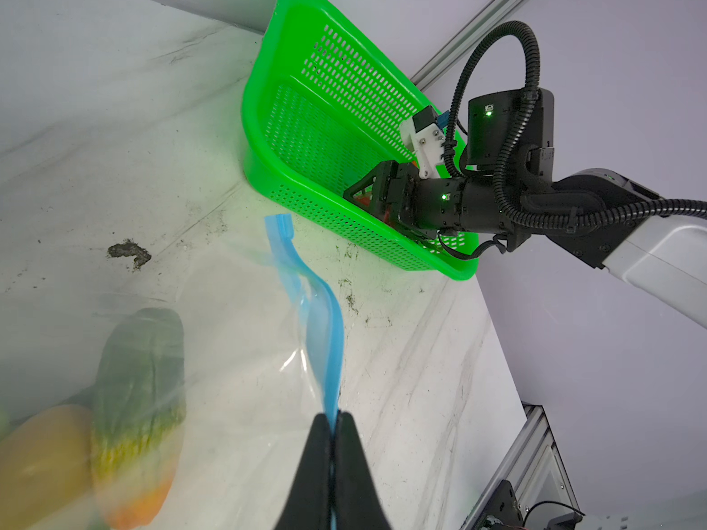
From the viewpoint of this photo, the green perforated basket @ (312, 111) is 44.8 centimetres away.
Of the spot at pixel (300, 438) and the spot at pixel (307, 144), the more distant from the viewpoint is the spot at pixel (307, 144).
The camera depth at the spot at pixel (614, 480) is 62.4 centimetres.
In this image, the depth of the spot at pixel (293, 15) is roughly 35.0 centimetres.
